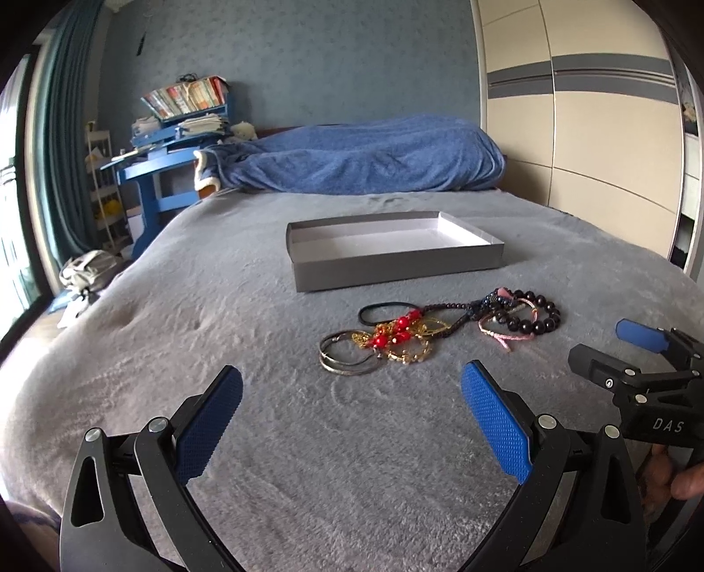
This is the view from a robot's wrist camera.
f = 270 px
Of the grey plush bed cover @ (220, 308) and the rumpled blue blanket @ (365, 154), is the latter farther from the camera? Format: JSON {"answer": true}
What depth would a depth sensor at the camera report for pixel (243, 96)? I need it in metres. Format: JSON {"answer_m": 1.406}
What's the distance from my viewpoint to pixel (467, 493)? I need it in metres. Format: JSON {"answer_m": 0.099}
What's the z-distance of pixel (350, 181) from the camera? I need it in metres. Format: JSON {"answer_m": 1.039}
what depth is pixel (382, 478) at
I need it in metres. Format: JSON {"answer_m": 0.115}
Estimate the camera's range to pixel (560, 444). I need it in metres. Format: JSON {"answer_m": 0.049}
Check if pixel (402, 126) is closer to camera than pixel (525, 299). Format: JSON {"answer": false}
